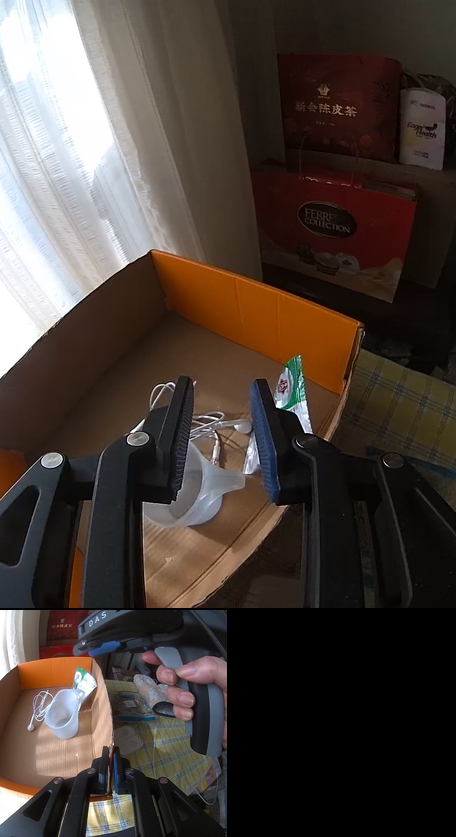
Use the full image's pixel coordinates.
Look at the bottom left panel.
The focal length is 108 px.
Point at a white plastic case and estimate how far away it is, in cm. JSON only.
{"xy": [127, 738], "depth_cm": 20.9}
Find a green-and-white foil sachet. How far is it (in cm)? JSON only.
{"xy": [83, 679], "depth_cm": 22.0}
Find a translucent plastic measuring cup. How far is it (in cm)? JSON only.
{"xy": [64, 717], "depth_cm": 21.1}
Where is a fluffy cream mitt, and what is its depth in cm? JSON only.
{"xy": [151, 692], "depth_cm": 28.8}
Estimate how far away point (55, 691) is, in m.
0.268
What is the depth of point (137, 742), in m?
0.207
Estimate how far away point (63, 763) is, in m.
0.162
